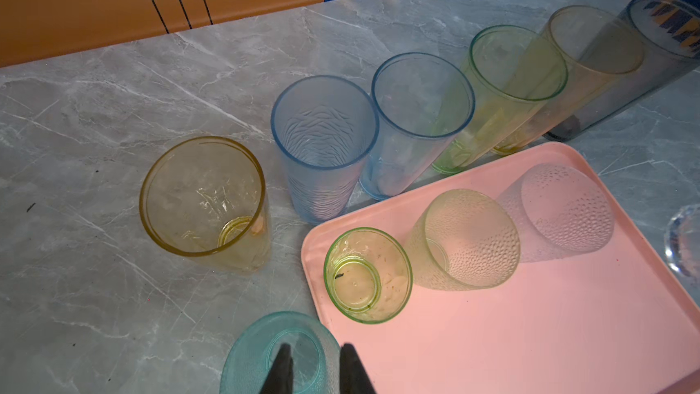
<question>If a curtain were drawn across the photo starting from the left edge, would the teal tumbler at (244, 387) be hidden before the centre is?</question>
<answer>Yes.</answer>
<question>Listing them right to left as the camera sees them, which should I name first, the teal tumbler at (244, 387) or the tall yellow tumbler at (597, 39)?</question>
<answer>The tall yellow tumbler.</answer>
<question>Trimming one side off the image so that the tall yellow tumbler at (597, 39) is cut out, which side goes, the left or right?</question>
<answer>Right.</answer>
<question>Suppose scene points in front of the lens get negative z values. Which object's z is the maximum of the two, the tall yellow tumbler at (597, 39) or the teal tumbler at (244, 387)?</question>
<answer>The teal tumbler.</answer>
